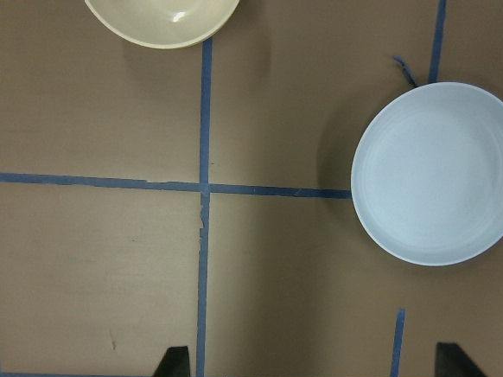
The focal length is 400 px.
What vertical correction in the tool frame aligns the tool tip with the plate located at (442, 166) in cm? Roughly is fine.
up: 7 cm
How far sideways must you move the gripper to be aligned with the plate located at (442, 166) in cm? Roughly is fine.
right: 17 cm
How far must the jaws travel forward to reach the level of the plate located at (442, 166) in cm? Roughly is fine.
31 cm
